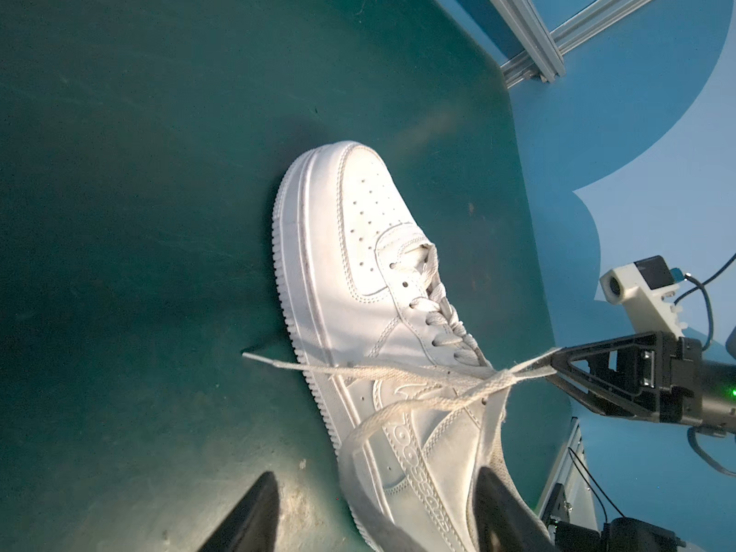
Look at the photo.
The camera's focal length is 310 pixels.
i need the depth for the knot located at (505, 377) ~16.9 cm
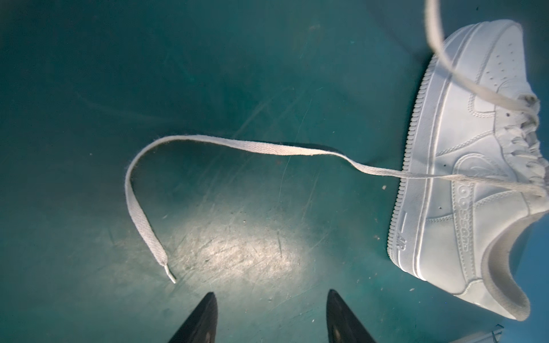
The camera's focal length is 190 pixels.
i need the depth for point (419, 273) ~22.6 cm
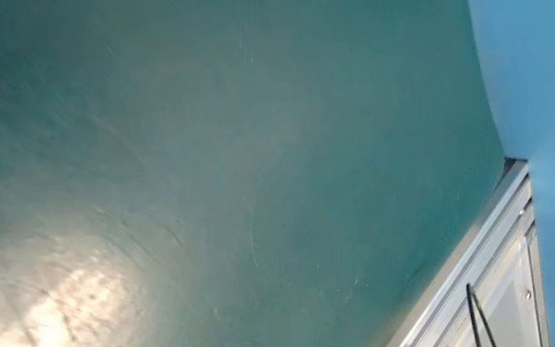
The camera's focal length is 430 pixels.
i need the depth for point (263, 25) ~21.5 cm
